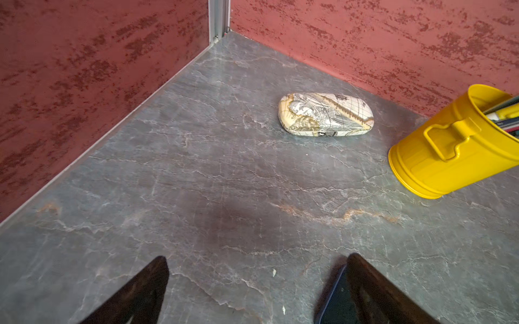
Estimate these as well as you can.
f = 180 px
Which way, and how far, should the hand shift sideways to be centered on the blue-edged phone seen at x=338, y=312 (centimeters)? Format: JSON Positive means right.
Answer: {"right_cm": 7.4}
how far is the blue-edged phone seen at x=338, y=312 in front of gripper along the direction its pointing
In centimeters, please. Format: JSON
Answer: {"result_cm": 2.8}
